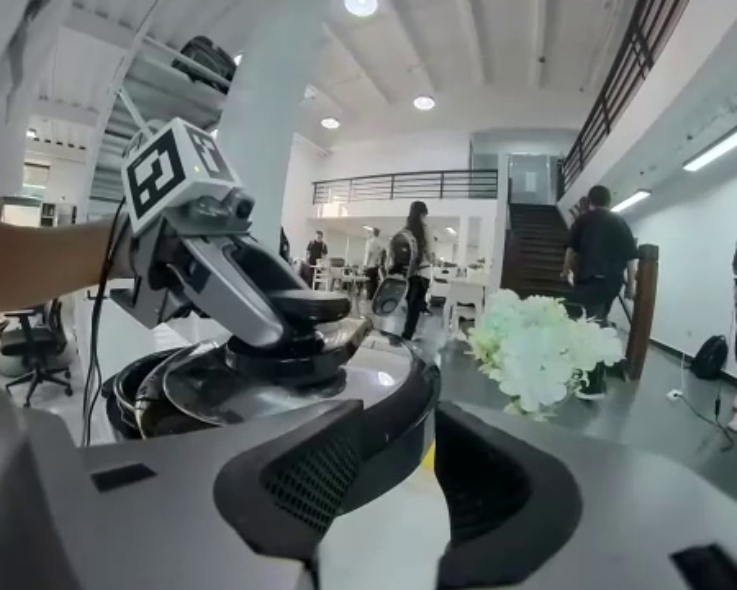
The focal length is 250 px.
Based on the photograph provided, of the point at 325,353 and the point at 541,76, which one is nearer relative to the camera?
the point at 325,353

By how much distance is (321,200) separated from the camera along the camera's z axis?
7746 mm

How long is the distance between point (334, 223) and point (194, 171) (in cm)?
789.0

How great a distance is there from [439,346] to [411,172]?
5700 millimetres

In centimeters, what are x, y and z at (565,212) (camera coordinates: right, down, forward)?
(411.9, -172.5, 407.9)

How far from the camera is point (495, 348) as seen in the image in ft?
0.694

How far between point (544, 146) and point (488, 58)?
2757mm

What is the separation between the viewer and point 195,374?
179mm

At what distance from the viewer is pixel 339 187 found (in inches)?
294.51

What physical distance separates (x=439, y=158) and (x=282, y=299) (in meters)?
7.486

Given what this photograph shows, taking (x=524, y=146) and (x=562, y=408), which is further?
(x=524, y=146)

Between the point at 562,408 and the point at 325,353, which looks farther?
the point at 562,408

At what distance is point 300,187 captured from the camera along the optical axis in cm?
723.2

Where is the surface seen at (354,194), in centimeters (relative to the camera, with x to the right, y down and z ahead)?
(-47.1, -310.7, 733.3)

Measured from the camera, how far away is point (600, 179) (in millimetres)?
2330

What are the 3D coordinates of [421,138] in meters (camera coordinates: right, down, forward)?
(1.466, -4.561, 6.316)

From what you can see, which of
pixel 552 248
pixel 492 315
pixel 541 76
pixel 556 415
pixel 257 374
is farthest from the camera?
pixel 541 76

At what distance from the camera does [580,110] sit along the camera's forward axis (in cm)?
402.8

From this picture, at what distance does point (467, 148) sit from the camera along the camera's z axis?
5895mm

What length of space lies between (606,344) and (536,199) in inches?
286.54

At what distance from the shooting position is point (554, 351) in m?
0.176

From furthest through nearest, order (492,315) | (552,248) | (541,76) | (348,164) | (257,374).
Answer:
(348,164)
(541,76)
(552,248)
(492,315)
(257,374)

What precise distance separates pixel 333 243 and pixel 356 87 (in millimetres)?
4638
